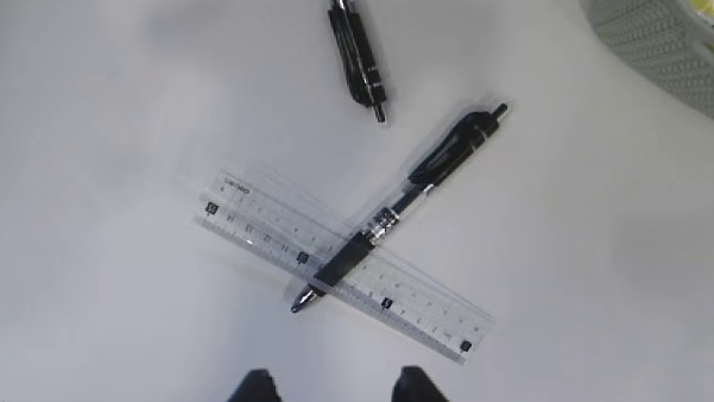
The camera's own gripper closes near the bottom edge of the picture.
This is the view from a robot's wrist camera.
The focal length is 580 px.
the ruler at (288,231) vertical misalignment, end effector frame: down by 0.036 meters
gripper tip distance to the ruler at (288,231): 0.183 meters
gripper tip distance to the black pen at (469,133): 0.196 meters
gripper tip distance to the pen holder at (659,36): 0.197 meters
